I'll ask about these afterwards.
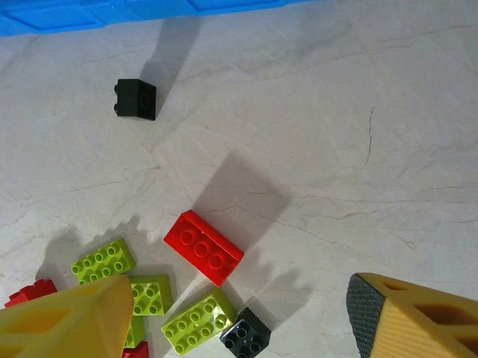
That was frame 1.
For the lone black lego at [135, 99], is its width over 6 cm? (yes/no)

no

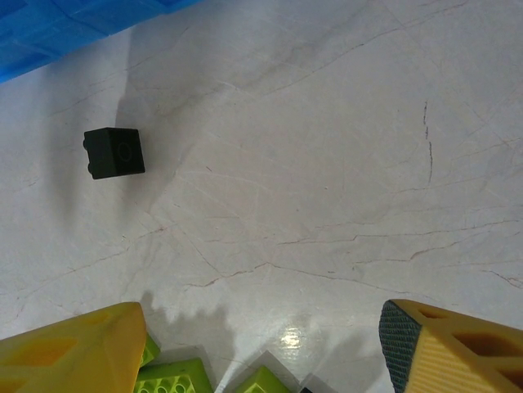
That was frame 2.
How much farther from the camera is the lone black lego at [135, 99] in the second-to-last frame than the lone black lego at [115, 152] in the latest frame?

4 cm

